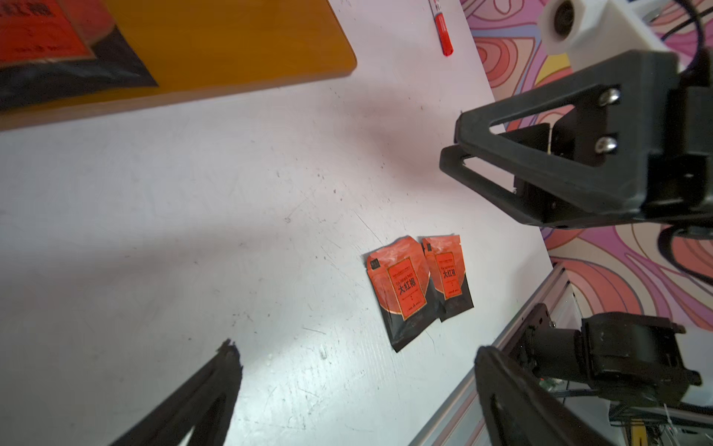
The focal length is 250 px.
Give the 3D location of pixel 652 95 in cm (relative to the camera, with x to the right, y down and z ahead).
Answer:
(12.9, -5.1, 10.9)

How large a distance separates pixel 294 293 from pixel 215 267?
0.057 meters

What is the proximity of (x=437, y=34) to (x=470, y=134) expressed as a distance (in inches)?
17.59

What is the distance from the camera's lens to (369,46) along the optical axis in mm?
325

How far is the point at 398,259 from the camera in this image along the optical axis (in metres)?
0.258

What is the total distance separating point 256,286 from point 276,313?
0.023m

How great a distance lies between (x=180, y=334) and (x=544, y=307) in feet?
1.736

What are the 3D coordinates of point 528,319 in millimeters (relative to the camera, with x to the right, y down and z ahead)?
(274, 151, 398)

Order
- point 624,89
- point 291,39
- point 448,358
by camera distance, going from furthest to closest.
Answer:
point 448,358 > point 291,39 > point 624,89

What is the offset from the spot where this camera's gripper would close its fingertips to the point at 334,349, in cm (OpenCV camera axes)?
(-1.9, 4.6, 10.2)

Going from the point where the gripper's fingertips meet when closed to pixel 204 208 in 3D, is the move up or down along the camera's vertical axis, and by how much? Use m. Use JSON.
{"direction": "up", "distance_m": 0.057}

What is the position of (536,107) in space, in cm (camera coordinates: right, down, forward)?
(9.1, -5.3, 12.6)

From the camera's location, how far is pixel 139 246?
0.463 ft

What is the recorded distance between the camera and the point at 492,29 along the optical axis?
617 mm

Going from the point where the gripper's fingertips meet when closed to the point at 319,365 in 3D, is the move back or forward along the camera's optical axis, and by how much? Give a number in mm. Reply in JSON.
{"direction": "forward", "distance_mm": 92}

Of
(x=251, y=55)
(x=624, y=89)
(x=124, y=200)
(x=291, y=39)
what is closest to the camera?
(x=624, y=89)

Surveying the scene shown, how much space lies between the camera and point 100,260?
131 millimetres

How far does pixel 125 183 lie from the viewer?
0.145m

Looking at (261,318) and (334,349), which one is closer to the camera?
(261,318)

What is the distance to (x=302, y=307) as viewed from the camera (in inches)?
7.47

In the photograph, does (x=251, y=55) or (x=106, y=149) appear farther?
(x=251, y=55)

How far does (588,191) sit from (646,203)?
29 mm

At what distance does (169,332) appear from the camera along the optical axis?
141 mm

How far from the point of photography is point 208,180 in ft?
0.563

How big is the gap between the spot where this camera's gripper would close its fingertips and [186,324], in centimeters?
11.3

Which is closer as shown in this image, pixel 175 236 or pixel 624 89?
pixel 624 89

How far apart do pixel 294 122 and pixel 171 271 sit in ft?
0.480
